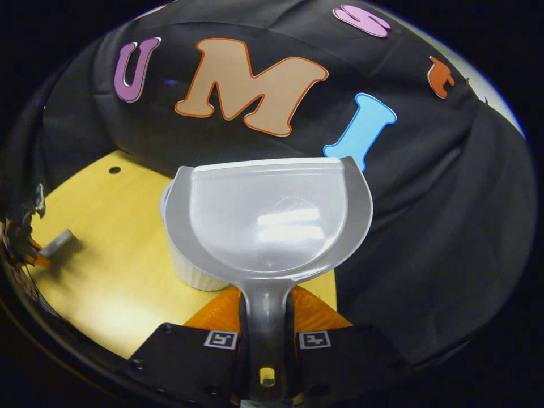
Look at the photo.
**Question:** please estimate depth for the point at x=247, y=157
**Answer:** 22.8 inches

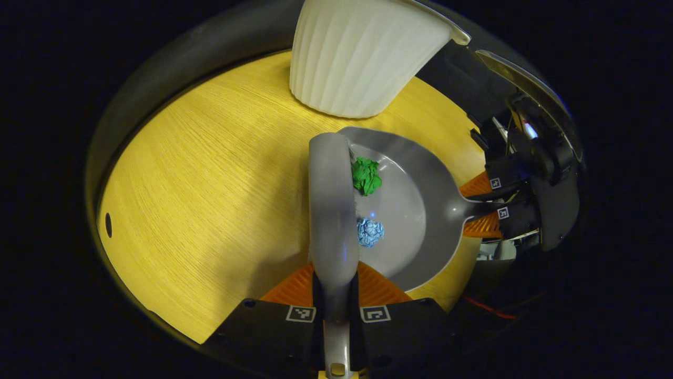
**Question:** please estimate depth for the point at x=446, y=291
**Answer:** 7.8 inches

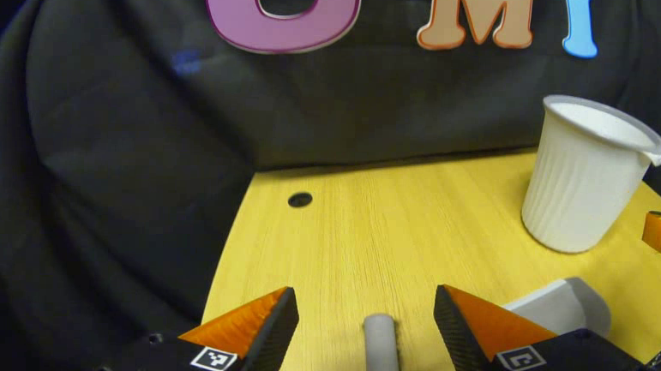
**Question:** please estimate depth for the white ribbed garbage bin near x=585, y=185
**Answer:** 9.3 inches

